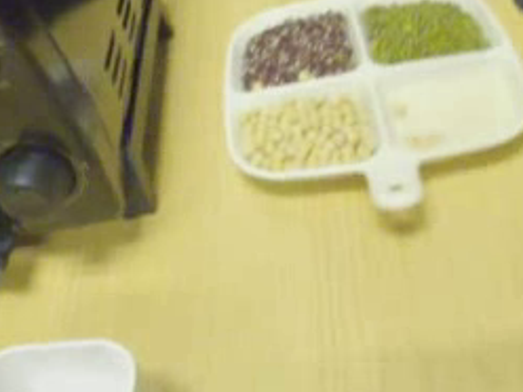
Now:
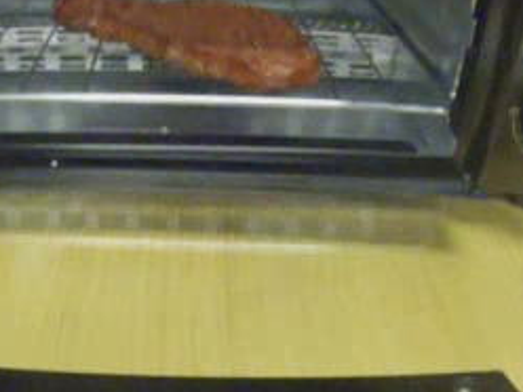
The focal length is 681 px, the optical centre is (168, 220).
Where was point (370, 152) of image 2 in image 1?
out of view
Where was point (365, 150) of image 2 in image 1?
out of view
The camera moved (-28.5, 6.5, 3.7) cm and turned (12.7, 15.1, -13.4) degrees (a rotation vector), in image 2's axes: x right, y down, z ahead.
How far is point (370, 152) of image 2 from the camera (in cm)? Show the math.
In image 1: out of view, so can't triangulate
Depth by eye ≈ 25.5 cm
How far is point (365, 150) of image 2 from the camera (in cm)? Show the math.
In image 1: out of view, so can't triangulate
Depth by eye ≈ 25.6 cm
